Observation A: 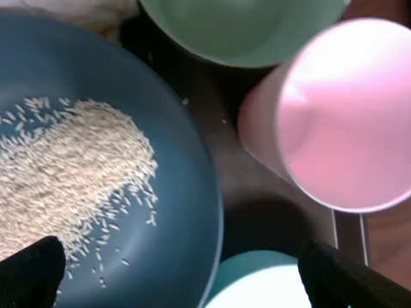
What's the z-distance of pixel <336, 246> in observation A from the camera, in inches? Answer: 8.4
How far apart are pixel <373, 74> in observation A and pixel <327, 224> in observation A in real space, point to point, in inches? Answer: 4.7
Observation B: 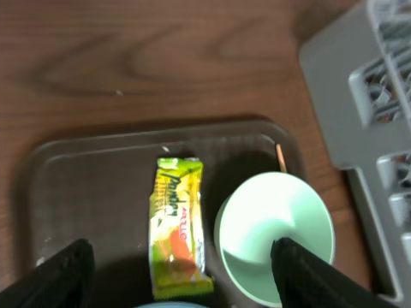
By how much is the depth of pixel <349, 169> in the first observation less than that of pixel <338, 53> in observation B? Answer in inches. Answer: 6.9
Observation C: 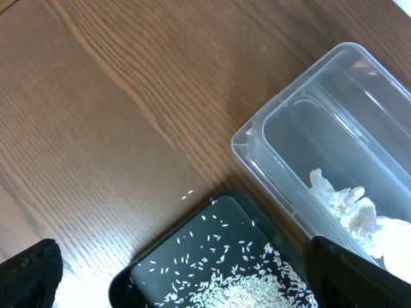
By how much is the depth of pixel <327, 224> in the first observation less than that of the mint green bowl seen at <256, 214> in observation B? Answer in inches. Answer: 3.6
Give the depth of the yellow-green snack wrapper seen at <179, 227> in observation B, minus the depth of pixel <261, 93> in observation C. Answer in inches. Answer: -3.8
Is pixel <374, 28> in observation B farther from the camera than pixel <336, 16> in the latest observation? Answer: nope
